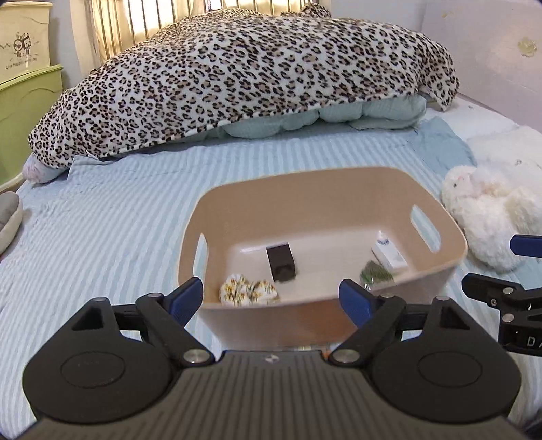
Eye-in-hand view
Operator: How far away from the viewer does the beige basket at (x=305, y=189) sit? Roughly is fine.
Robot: 36 centimeters.
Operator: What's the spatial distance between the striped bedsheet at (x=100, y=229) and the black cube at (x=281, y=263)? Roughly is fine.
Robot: 39 centimeters.
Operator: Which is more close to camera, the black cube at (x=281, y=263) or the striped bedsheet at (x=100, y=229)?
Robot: The black cube.
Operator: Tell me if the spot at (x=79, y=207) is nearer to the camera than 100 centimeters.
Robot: Yes.
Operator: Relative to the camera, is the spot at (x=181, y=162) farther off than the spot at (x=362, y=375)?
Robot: Yes.
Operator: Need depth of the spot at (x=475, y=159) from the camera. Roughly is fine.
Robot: 51 centimeters.
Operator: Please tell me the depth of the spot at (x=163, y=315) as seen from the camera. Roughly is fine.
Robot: 8 centimeters.
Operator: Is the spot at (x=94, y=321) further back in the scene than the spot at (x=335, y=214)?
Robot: No.
